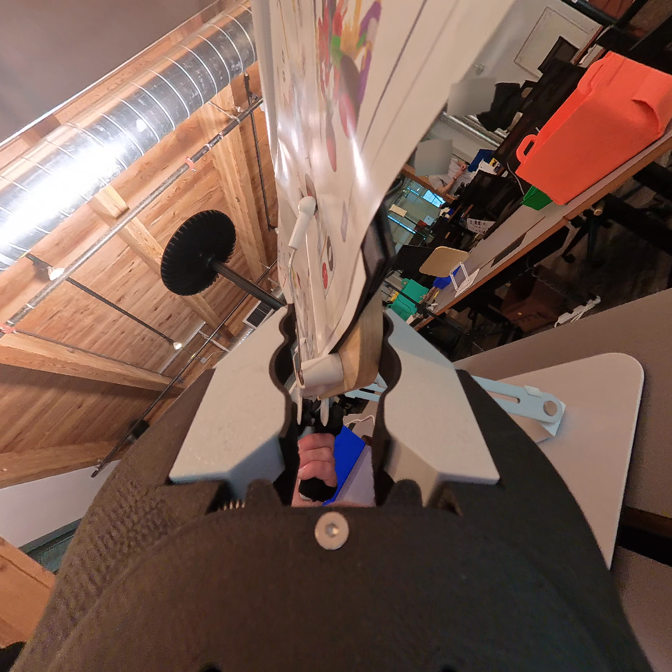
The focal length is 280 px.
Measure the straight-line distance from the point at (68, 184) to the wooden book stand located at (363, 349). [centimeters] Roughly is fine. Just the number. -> 185
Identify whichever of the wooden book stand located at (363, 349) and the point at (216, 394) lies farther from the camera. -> wooden book stand located at (363, 349)
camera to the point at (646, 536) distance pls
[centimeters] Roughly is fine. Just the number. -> 13
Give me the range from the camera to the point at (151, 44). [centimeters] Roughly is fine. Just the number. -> 102
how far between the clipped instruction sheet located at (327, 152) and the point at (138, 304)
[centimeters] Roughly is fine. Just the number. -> 399
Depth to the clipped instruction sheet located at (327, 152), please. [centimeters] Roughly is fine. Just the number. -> 10
